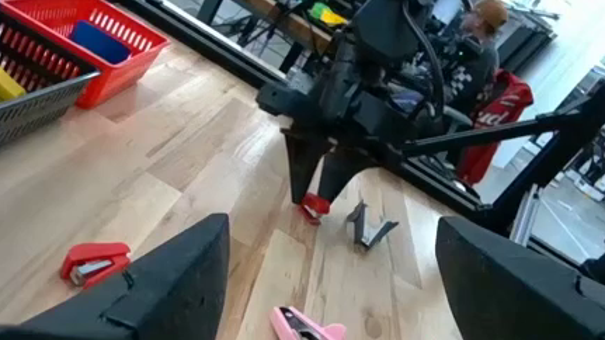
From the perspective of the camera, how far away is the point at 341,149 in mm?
509

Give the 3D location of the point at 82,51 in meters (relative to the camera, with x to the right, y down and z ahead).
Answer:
(-0.188, -0.101, 0.382)

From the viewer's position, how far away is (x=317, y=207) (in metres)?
0.490

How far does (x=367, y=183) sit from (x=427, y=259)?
147 mm

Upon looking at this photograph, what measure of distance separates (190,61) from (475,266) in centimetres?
66.0

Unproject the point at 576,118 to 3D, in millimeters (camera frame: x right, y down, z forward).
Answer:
(430, -80, 715)

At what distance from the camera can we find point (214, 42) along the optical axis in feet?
2.550

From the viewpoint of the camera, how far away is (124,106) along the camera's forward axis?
0.470m

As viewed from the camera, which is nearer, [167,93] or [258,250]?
[258,250]

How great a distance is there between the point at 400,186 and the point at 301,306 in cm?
42.3

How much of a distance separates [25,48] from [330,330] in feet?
1.125

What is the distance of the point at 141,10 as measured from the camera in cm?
72.6

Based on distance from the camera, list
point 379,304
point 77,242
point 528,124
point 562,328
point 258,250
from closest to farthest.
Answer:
point 562,328, point 77,242, point 258,250, point 379,304, point 528,124

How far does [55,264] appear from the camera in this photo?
0.885 feet

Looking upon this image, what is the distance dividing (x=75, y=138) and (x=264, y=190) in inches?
7.59

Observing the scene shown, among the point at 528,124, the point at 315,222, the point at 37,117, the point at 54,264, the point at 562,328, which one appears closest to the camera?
the point at 562,328

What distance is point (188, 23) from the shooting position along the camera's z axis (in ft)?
2.553

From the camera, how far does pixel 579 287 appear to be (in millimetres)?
70

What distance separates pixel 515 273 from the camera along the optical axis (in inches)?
3.00

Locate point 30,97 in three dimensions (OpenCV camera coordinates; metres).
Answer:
(-0.179, -0.048, 0.293)

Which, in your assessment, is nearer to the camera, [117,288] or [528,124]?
[117,288]

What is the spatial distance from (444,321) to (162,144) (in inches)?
13.34
